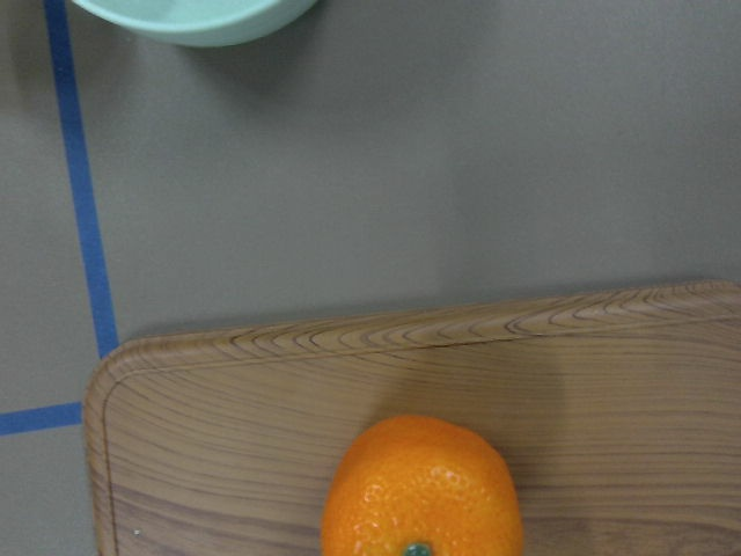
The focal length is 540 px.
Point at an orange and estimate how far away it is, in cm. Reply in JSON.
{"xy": [420, 487], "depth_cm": 17.4}
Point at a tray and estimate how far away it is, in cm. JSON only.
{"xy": [606, 393], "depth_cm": 21.5}
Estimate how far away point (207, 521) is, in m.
0.224
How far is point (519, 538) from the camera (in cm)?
17.9
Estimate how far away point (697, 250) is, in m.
0.226
